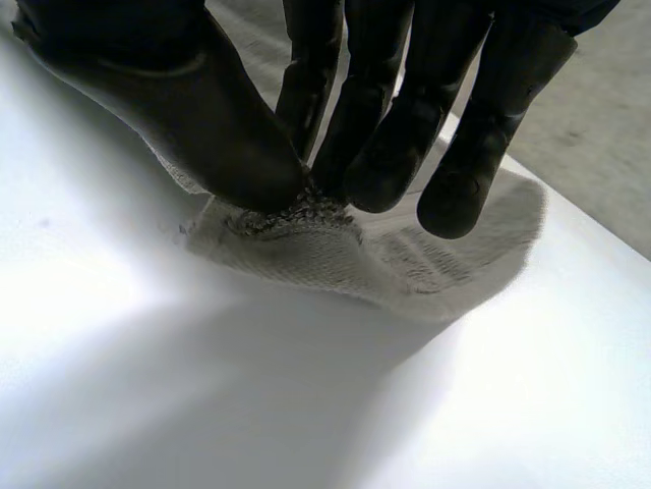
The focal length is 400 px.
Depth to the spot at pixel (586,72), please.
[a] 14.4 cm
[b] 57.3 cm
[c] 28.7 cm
[b] 57.3 cm
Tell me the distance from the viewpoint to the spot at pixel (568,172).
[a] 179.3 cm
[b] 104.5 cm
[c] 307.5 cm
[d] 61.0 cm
[d] 61.0 cm
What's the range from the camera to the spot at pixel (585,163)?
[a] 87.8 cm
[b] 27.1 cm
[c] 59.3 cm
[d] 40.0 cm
[c] 59.3 cm
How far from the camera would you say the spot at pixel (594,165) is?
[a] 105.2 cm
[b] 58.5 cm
[b] 58.5 cm
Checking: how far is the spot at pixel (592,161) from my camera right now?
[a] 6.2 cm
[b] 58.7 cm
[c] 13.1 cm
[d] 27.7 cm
[b] 58.7 cm
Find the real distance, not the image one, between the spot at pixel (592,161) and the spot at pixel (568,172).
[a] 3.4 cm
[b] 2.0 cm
[a] 3.4 cm
